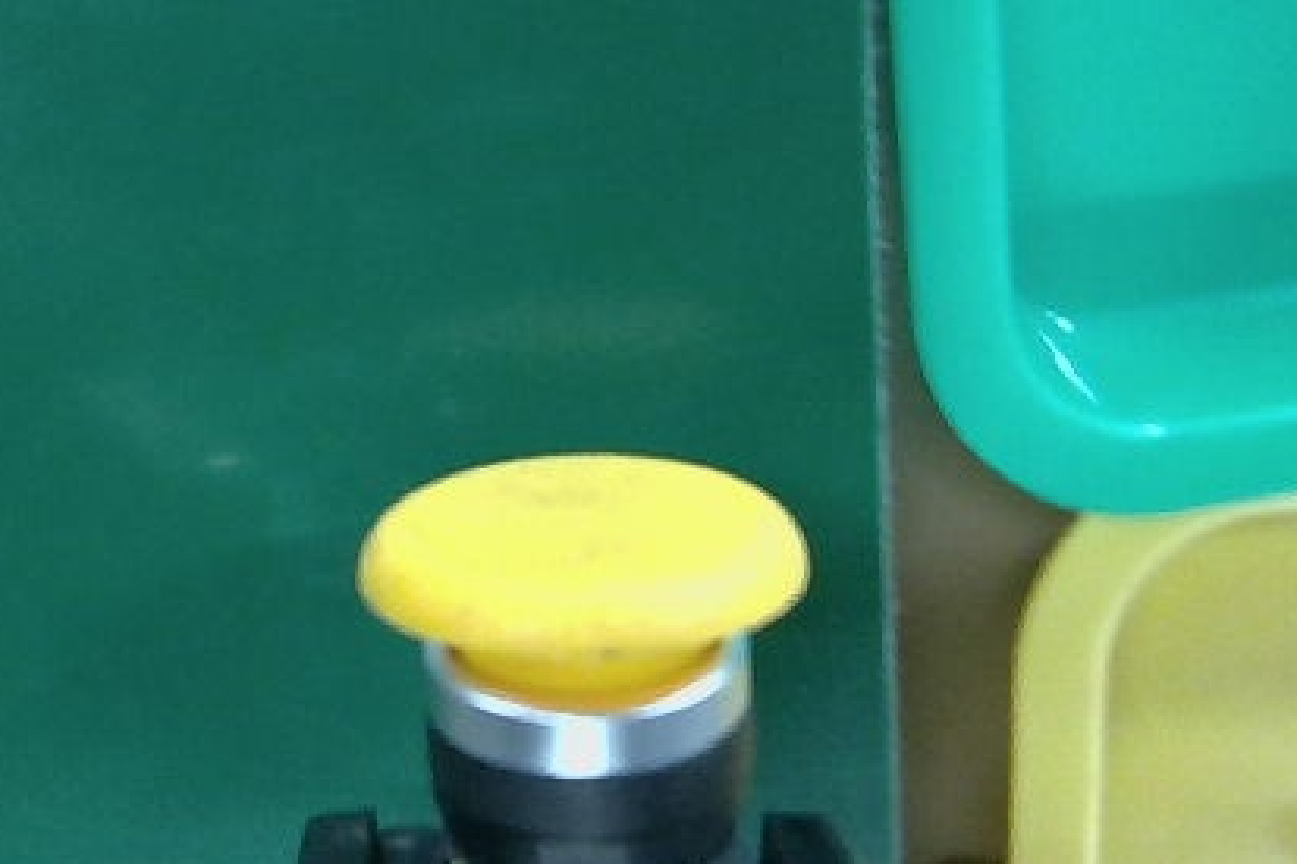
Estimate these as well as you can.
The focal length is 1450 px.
What is the maximum extent of the outer yellow button at (585,582)? In cm, please.
4.4
What depth does the camera see the outer yellow button at (585,582) at? In cm, please.
13.7
